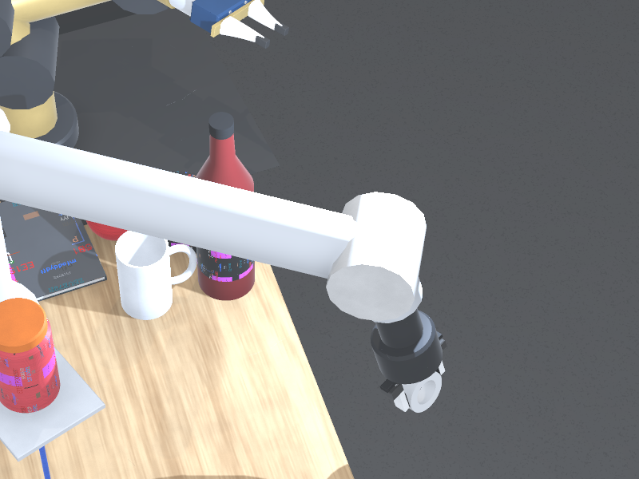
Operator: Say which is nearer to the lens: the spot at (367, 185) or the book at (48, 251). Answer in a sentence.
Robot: The closer one is the book at (48, 251).
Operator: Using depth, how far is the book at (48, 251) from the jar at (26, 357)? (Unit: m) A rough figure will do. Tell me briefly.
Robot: Straight line: 0.6 m.
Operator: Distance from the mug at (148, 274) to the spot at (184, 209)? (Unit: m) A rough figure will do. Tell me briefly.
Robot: Best guess: 0.4 m.
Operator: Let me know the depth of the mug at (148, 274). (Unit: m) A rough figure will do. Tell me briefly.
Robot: Around 2.1 m.
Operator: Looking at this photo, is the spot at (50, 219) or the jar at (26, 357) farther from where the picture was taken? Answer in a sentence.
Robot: That would be the spot at (50, 219).
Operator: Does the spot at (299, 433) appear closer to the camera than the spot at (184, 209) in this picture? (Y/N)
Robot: N
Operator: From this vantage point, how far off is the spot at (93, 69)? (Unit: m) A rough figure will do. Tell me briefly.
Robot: 2.5 m or so.
